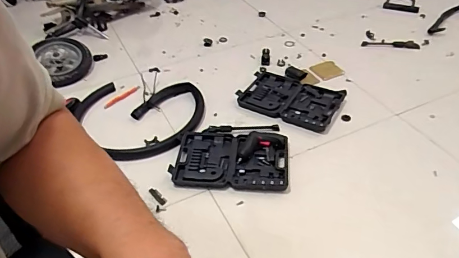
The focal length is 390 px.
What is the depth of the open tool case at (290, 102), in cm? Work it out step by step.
Endpoints: (237, 90), (335, 113)
Physical size ≈ 40.6 cm
Size in pixels = sqrt((335 - 237)^2 + (113 - 90)^2) = 101 px
Depth = focal length * physical size / size in pixels = 390 * 40.6 / 101 = 156.8 cm
